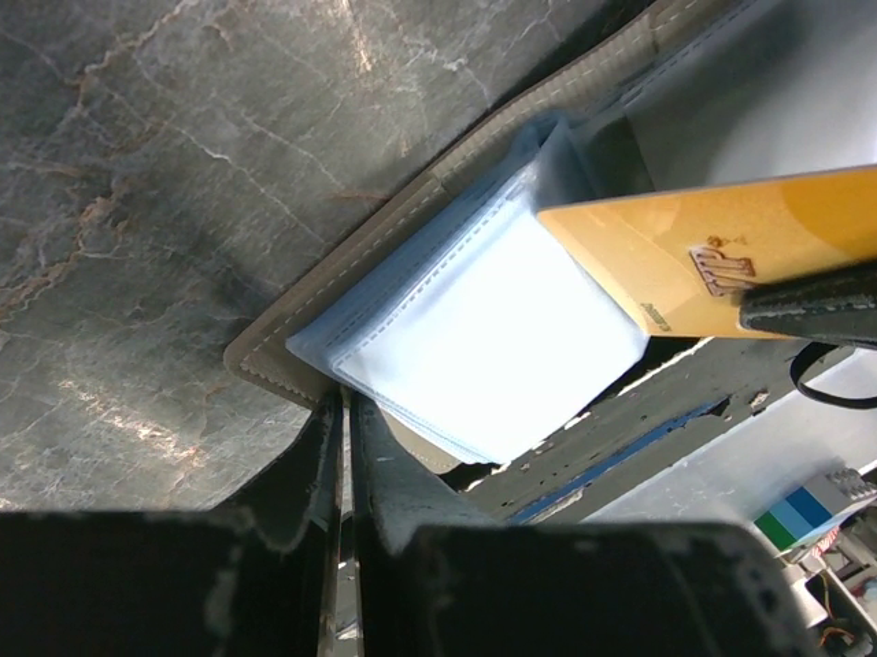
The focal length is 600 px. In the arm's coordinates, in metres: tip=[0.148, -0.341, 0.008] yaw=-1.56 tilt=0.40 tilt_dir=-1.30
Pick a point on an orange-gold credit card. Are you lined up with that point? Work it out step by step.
Orange-gold credit card: at (684, 247)
Going straight down, the gripper lands at: (340, 394)
Error right in the image ~ 0.058 m
Error up in the image ~ 0.052 m
Image right, in the arm's axes = (cos(yaw), sin(yaw)) = (cos(-1.56), sin(-1.56)) = (0.011, -1.000)
Image up, in the arm's axes = (-sin(yaw), cos(yaw)) = (1.000, 0.011)
Move = error right * image right + error up * image up = 0.058 * (0.011, -1.000) + 0.052 * (1.000, 0.011) = (0.053, -0.057) m
New position = tip + move = (0.148, -0.341) + (0.053, -0.057) = (0.201, -0.398) m
Length of the move = sqrt(0.053**2 + (-0.057)**2) = 0.078 m
Lined up (within 0.02 m)? 0.078 >= 0.02, so no
